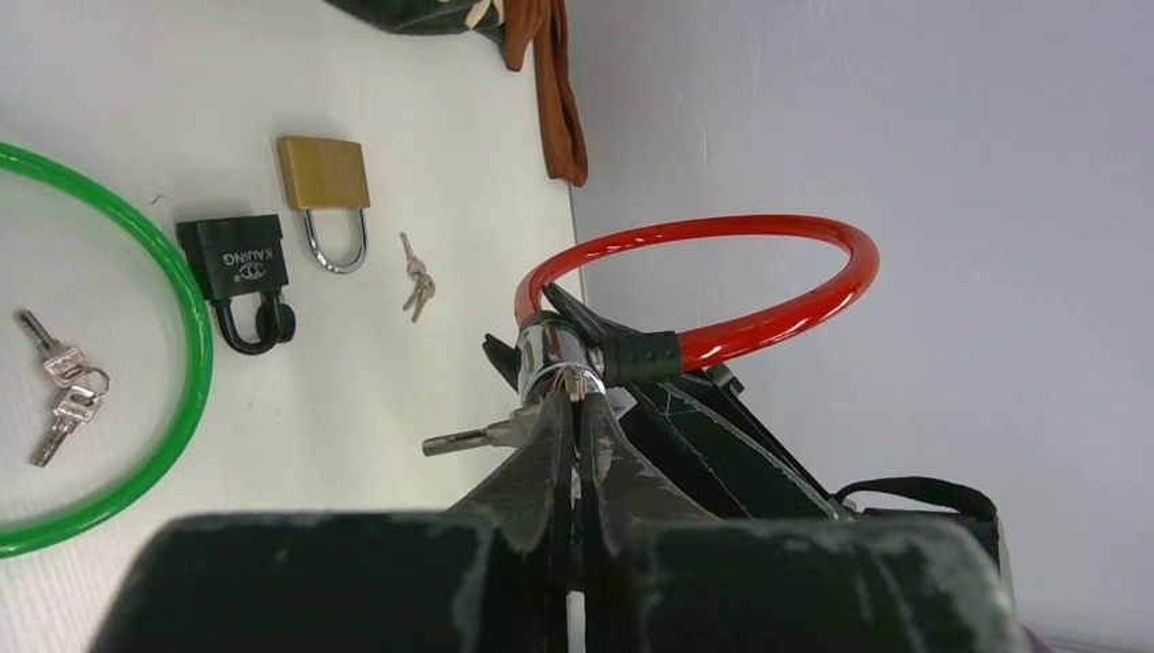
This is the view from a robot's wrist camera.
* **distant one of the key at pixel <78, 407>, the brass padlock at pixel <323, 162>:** brass padlock
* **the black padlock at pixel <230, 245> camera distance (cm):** 35
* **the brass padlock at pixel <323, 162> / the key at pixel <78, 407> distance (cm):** 22
